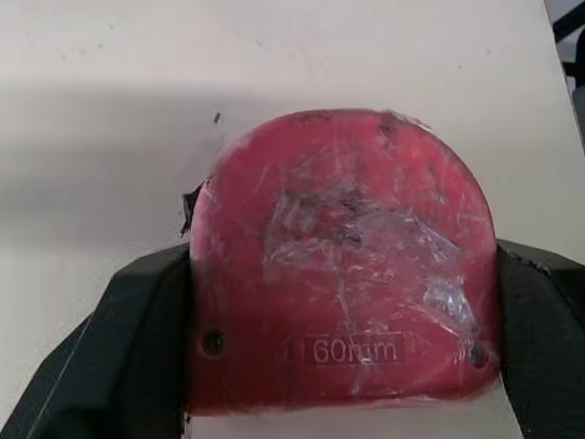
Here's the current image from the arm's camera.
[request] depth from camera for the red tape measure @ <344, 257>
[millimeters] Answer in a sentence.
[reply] The red tape measure @ <344, 257> appears at a camera distance of 86 millimeters.
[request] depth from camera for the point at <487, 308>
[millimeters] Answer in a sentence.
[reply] The point at <487, 308> appears at a camera distance of 87 millimeters.
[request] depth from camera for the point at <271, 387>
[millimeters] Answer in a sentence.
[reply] The point at <271, 387> appears at a camera distance of 80 millimeters.
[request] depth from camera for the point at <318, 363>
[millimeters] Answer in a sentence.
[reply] The point at <318, 363> appears at a camera distance of 81 millimeters.
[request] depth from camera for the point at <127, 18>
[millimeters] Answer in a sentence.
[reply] The point at <127, 18> appears at a camera distance of 118 millimeters.
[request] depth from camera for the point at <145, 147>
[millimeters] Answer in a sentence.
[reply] The point at <145, 147> appears at a camera distance of 105 millimeters.
